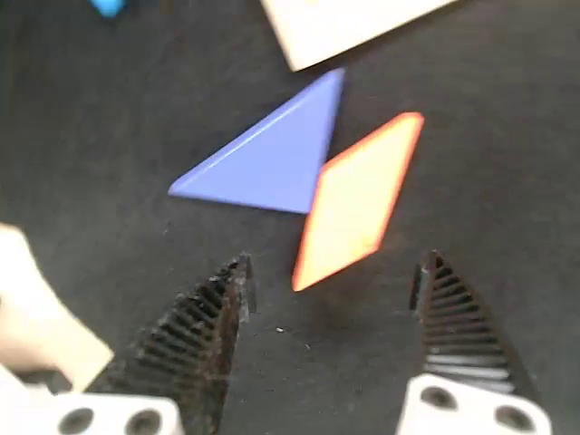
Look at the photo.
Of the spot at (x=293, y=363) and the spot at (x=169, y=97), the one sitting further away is the spot at (x=293, y=363).
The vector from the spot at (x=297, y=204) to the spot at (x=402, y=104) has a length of 48mm.
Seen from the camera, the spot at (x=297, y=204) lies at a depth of 143mm.
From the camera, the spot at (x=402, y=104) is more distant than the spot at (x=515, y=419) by 63mm.
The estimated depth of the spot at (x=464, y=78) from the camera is 135mm.
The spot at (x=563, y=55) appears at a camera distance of 135mm.
